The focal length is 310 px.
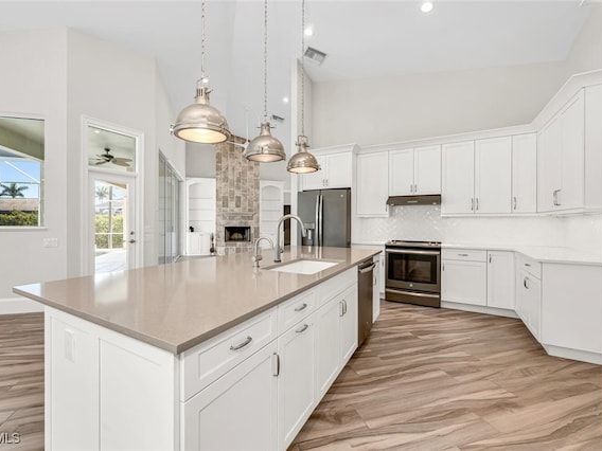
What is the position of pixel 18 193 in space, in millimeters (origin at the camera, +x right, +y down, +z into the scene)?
(-3680, -421, 3809)

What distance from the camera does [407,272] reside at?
4.58 m

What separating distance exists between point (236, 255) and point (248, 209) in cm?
731

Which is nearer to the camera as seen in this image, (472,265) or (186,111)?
(186,111)

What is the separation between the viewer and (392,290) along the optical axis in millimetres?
4712

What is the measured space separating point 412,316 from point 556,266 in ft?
5.40

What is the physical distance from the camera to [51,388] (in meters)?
1.30

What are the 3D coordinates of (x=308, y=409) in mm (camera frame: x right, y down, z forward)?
(42, 1051, 1755)

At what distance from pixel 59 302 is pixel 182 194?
8.96 meters

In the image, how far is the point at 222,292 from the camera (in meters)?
1.43

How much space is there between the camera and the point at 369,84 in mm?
5564

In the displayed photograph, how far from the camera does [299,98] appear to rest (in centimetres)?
538

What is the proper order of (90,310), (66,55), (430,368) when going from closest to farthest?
(90,310)
(430,368)
(66,55)

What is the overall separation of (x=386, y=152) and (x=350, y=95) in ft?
4.79

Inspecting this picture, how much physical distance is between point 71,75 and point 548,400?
5860mm

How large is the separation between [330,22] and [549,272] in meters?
3.95

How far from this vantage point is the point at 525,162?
4196 millimetres

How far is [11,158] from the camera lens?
12.5ft

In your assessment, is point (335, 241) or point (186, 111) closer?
point (186, 111)

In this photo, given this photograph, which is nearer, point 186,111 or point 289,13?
point 186,111

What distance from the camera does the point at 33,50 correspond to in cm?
373

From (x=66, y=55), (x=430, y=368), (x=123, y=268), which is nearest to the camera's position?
(x=430, y=368)

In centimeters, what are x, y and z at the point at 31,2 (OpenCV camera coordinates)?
(-312, -258, 339)
